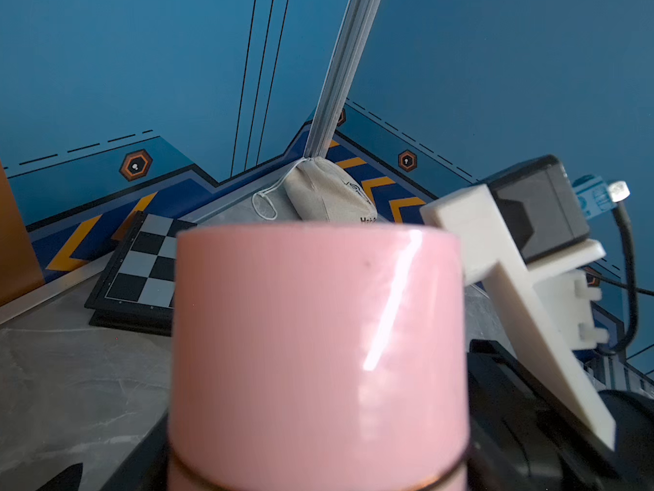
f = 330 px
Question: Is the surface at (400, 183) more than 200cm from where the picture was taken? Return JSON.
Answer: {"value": false}

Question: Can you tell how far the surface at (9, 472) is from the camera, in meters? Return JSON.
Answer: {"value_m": 0.296}

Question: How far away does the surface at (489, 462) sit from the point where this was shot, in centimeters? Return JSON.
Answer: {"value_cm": 7.7}

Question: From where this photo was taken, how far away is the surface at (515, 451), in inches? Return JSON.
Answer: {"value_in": 3.4}

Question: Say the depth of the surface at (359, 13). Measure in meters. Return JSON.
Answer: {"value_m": 0.612}

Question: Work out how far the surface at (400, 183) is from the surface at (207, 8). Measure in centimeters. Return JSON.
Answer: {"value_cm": 50.9}

